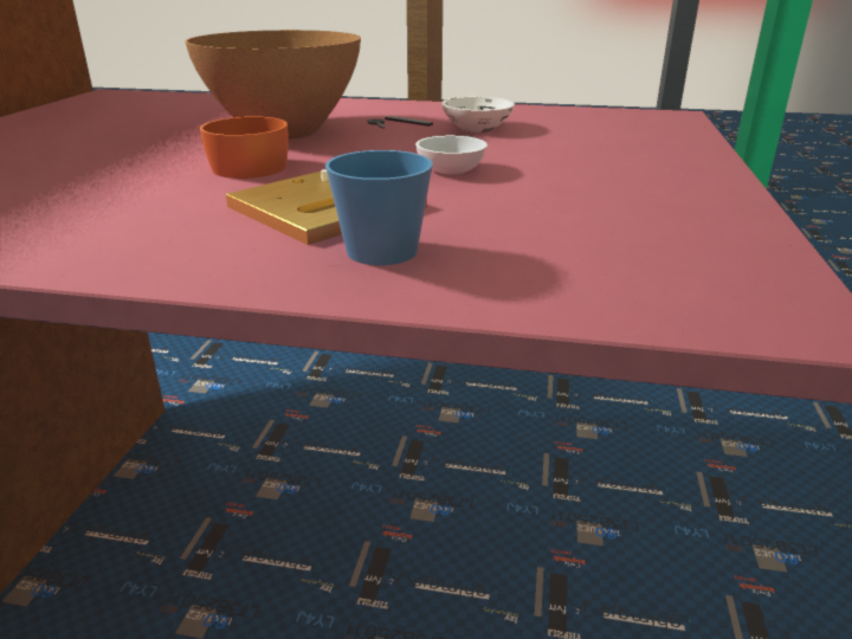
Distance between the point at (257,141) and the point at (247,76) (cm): 14.1
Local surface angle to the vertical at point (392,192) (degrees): 10
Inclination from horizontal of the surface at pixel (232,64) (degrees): 76
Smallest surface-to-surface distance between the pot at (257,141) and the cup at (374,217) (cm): 22.6
